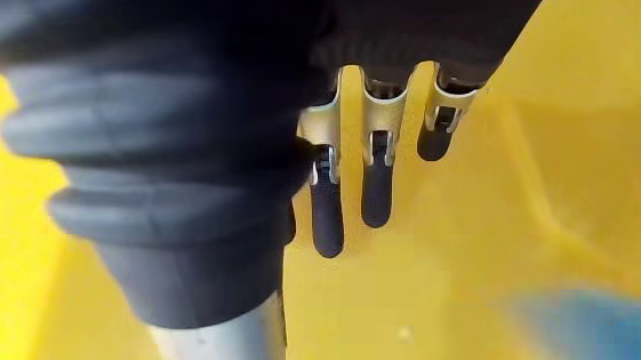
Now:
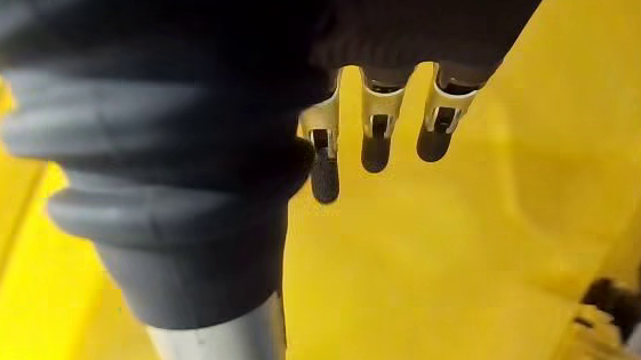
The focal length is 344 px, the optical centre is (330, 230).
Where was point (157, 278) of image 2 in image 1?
on the gripper
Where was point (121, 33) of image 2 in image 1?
on the gripper
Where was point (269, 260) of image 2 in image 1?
on the gripper
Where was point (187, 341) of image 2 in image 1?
on the gripper
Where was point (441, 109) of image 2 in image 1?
on the gripper
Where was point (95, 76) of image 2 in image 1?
on the gripper
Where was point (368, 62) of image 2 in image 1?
on the gripper
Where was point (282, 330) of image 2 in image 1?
on the gripper
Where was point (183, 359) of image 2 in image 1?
on the gripper
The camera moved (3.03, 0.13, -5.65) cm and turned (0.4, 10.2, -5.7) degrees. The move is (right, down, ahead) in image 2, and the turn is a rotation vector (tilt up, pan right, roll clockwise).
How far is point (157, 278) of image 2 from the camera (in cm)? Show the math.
Same point in image 1: it moves with the camera, so can't triangulate
Depth ≈ 5.2 cm
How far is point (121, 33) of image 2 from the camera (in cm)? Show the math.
Same point in image 1: it moves with the camera, so can't triangulate
Depth ≈ 3.8 cm
